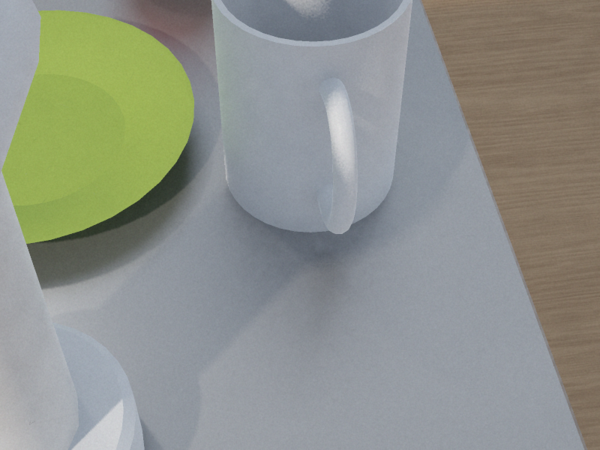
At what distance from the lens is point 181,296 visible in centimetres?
44.1

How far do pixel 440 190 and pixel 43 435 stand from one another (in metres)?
0.233

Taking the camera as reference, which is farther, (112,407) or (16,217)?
(112,407)

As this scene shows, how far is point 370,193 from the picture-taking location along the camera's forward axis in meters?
0.461

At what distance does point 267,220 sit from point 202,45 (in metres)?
0.137

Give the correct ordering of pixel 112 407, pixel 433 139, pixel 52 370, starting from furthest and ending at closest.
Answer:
pixel 433 139 → pixel 112 407 → pixel 52 370

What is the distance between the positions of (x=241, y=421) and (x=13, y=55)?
0.664 ft

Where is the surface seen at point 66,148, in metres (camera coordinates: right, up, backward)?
(-0.118, 0.038, -0.495)

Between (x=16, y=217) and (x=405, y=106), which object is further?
(x=405, y=106)

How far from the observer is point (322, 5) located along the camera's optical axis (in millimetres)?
464

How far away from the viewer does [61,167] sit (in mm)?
487

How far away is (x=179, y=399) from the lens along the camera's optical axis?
0.408 metres

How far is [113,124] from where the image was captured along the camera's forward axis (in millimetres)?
507

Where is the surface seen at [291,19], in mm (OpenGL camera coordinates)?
(-4, 99, -469)

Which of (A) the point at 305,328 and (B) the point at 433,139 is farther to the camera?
(B) the point at 433,139

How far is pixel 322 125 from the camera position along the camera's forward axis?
1.352 feet

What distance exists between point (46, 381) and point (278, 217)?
0.167m

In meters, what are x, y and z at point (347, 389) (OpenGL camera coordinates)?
(0.020, -0.069, -0.411)

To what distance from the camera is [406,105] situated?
0.522 meters

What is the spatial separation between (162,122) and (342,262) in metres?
0.120

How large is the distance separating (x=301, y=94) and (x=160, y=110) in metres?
0.125

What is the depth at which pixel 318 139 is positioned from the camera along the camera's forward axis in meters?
0.418

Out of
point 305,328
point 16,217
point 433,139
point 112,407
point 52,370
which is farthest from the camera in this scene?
point 433,139
